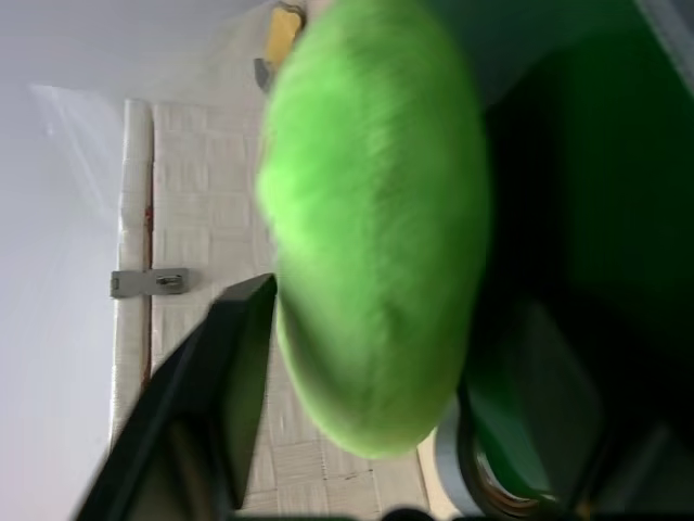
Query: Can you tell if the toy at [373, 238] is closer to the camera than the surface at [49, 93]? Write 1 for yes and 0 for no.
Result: 1
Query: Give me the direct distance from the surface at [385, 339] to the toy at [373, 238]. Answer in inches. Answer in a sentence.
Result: A straight line from the surface at [385, 339] to the toy at [373, 238] would be 0.7 inches long.
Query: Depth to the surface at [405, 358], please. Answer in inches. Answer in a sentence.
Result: The surface at [405, 358] is at a depth of 2.9 inches.
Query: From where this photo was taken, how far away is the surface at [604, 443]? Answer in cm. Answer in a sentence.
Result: Measured from the camera, the surface at [604, 443] is 7.0 centimeters away.
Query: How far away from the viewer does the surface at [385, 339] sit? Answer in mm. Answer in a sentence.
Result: The depth of the surface at [385, 339] is 72 millimeters.
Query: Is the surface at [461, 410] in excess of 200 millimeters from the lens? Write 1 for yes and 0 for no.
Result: 0
